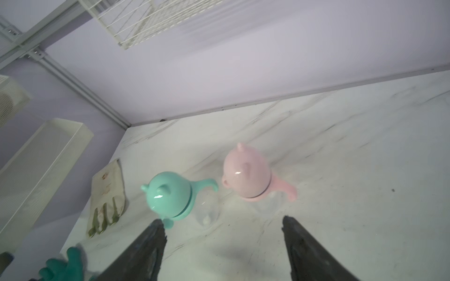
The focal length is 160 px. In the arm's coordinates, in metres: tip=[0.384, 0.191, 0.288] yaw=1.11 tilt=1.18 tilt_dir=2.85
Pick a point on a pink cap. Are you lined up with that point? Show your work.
Pink cap: at (249, 177)
Where the gripper would land if lowered vertically: (278, 260)
Gap right in the picture: about 0.000 m
Gap up in the picture: about 0.072 m
Picture right, in the arm's axes = (cos(yaw), sin(yaw)) = (cos(1.11), sin(1.11)) = (0.445, 0.896)
Picture up, in the arm's axes = (-sin(yaw), cos(yaw)) = (-0.896, 0.445)
Move = gap right * picture right + gap up * picture up = 0.000 * (0.445, 0.896) + 0.072 * (-0.896, 0.445) = (-0.065, 0.032) m
New position = tip + move = (0.384, 0.191) + (-0.065, 0.032) = (0.319, 0.223) m
Distance to move = sqrt((-0.065)^2 + 0.032^2) = 0.072 m
Lined up (within 0.02 m)? 0.072 >= 0.02, so no
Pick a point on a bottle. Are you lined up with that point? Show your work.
Bottle: at (178, 197)
Where the gripper would land if lowered vertically: (278, 260)
Gap right in the picture: about -0.121 m
Gap up in the picture: about 0.069 m
Picture right, in the arm's axes = (cos(yaw), sin(yaw)) = (cos(1.11), sin(1.11)) = (0.445, 0.896)
Picture up, in the arm's axes = (-sin(yaw), cos(yaw)) = (-0.896, 0.445)
Move = gap right * picture right + gap up * picture up = -0.121 * (0.445, 0.896) + 0.069 * (-0.896, 0.445) = (-0.116, -0.078) m
New position = tip + move = (0.384, 0.191) + (-0.116, -0.078) = (0.268, 0.113) m
Distance to move = sqrt((-0.116)^2 + (-0.078)^2) = 0.140 m
Lined up (within 0.02 m)? 0.140 >= 0.02, so no
